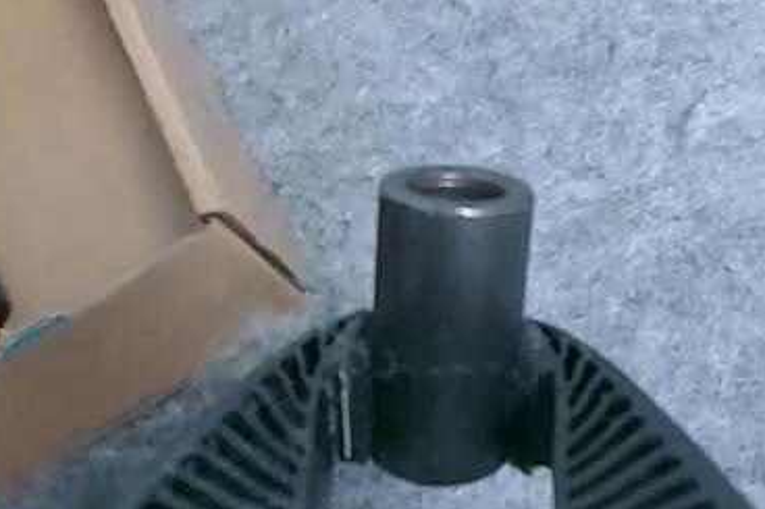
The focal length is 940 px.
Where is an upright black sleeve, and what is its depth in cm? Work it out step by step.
Pixel: (454, 285)
Opposite edges: (437, 485), (458, 168)
Size in pixels = √((458 - 437)² + (485 - 168)²) = 318 px
Actual size ≈ 3.9 cm
Depth = focal length · actual size / size in pixels = 940 · 3.9 / 318 = 11.5 cm
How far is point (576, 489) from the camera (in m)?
0.094
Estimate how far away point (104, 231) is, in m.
0.236
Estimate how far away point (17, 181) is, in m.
0.248
